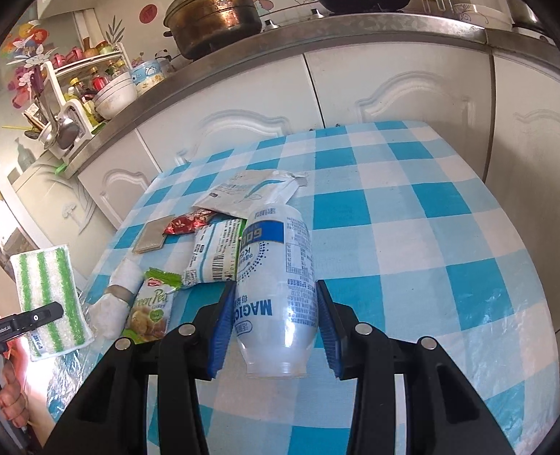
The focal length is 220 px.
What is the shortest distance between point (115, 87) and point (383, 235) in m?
0.650

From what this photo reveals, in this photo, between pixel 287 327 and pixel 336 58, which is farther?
pixel 336 58

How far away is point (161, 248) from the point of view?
0.871ft

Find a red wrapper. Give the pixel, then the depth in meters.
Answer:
(190,223), 0.257 meters

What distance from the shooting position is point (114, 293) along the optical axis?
183 millimetres

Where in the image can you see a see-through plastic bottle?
(277,295)

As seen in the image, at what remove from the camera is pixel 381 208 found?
20.7cm

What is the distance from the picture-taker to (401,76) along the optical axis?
0.296 meters

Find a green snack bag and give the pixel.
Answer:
(150, 310)

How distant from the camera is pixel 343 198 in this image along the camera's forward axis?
23.5 cm

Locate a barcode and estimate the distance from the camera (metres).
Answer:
(218,268), 0.188 metres

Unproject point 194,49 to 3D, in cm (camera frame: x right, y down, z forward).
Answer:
(-22.8, -47.8, 42.2)

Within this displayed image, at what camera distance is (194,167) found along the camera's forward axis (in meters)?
0.442

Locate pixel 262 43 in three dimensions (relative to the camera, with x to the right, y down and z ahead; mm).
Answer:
(-28, -303, 273)

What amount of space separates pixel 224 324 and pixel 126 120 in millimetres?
535

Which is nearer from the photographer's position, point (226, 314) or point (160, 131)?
point (226, 314)

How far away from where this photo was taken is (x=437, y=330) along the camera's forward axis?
0.111 meters

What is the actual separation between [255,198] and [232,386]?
183 mm

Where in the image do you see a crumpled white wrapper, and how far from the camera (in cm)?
(114, 303), 17.6 cm

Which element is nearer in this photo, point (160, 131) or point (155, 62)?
point (160, 131)

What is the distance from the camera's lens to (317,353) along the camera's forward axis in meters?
0.130

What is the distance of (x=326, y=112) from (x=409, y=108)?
0.559ft

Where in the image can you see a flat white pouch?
(248, 194)
